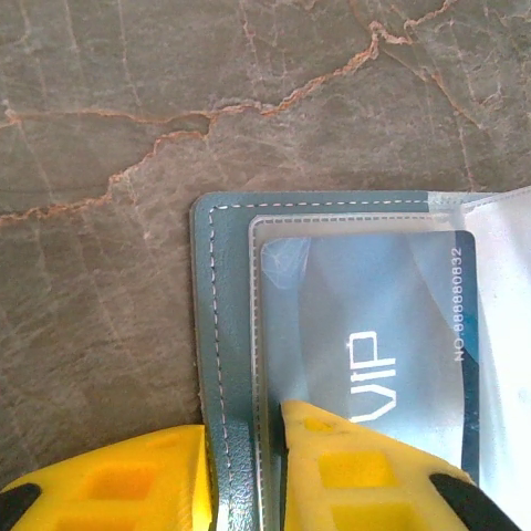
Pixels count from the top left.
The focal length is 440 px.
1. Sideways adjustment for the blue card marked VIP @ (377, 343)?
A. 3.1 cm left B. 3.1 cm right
B
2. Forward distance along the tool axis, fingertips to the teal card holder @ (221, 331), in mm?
6 mm
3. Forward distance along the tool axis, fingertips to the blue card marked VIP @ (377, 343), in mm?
14 mm
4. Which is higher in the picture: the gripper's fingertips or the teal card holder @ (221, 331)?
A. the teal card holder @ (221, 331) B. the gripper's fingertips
A
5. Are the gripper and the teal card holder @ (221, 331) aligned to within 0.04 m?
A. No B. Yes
B
